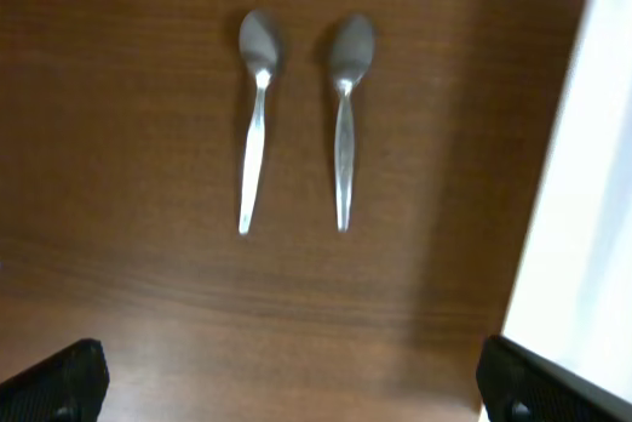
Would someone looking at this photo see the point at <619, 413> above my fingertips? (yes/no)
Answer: no
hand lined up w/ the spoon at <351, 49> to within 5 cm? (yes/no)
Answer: no
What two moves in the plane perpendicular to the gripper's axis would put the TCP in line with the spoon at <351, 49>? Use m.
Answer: right by 0.034 m; up by 0.060 m
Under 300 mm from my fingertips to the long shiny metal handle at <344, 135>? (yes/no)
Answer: yes
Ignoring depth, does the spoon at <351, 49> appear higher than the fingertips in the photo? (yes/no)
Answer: yes
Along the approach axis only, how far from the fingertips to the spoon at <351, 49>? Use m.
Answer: about 0.184 m
